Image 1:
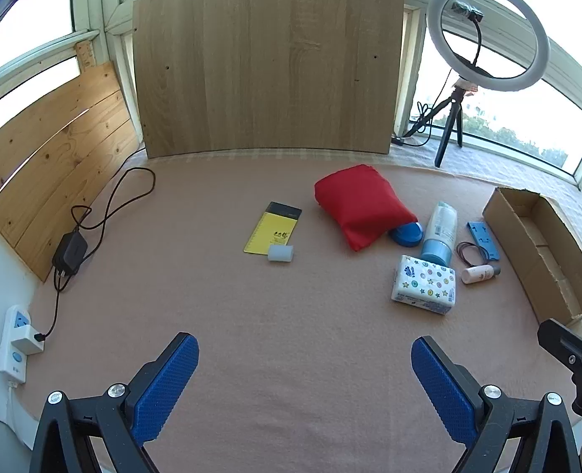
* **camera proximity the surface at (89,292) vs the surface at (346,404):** the surface at (346,404)
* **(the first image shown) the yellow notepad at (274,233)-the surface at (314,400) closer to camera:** the surface at (314,400)
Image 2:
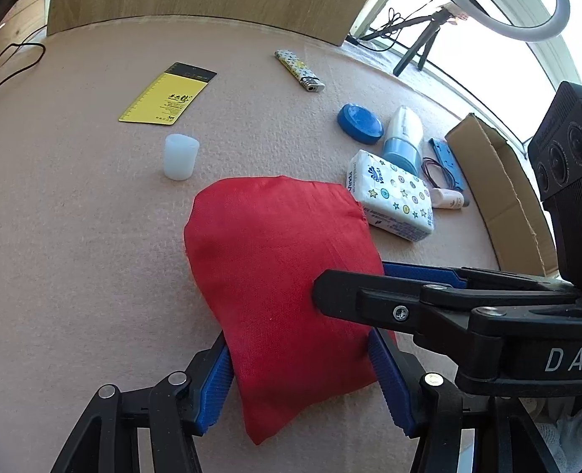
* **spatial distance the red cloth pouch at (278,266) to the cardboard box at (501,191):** 31 cm
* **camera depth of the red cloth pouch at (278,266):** 10 cm
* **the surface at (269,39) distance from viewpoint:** 28 cm
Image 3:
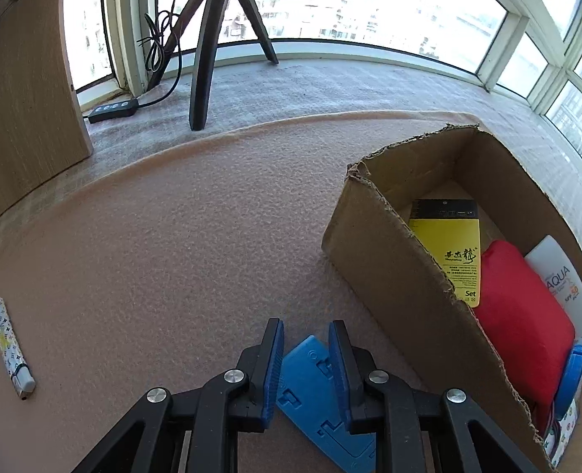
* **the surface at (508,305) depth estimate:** 9 cm
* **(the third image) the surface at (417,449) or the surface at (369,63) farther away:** the surface at (369,63)
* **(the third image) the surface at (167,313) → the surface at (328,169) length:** 15 cm
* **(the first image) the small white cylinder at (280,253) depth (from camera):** 32 cm
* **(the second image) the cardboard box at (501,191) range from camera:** 24 cm
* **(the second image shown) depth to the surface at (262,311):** 10 cm
